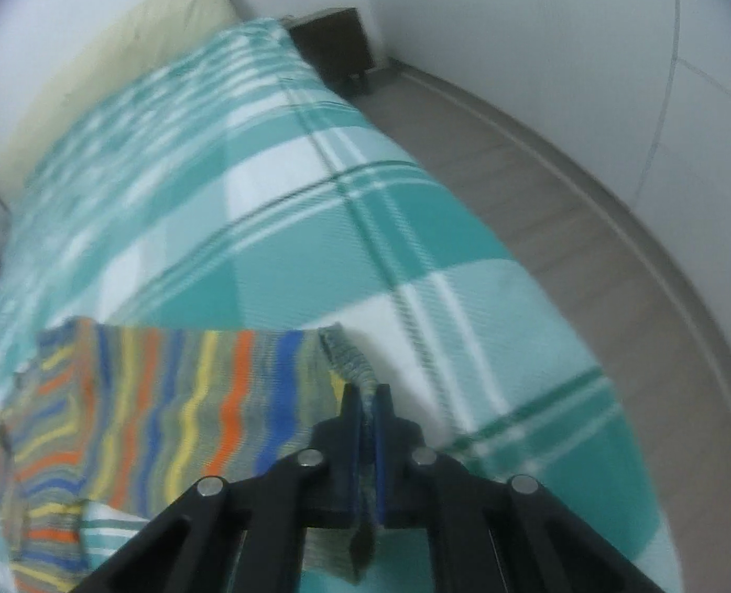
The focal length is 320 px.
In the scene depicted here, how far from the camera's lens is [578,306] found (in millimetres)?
605

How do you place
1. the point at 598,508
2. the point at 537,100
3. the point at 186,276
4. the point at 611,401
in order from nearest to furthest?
the point at 598,508
the point at 611,401
the point at 186,276
the point at 537,100

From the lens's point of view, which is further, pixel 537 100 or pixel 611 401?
pixel 537 100

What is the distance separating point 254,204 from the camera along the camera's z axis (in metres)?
0.21

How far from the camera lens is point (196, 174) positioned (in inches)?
10.67

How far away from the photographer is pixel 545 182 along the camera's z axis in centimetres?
78.3

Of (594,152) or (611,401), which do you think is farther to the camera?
(594,152)

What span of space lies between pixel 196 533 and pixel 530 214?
2.910 ft

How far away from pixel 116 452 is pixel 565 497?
243 mm

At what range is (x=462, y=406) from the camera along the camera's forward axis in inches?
4.80

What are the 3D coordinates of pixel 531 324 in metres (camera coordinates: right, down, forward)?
(0.078, 0.012, 0.137)

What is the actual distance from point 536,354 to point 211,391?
0.16 meters

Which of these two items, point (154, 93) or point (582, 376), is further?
point (154, 93)

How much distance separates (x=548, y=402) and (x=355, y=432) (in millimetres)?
86

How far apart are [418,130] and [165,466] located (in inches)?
46.48

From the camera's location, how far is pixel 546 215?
2.411 ft

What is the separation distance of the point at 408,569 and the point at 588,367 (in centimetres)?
12.1

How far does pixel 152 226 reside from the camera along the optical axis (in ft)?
0.84

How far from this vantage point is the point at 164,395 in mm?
152

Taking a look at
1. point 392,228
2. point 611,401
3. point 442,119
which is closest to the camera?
point 611,401

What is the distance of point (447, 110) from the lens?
1068 millimetres

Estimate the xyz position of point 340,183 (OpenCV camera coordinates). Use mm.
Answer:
(-16, -73, 199)

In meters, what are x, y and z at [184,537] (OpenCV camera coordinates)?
(-0.040, 0.053, 0.048)
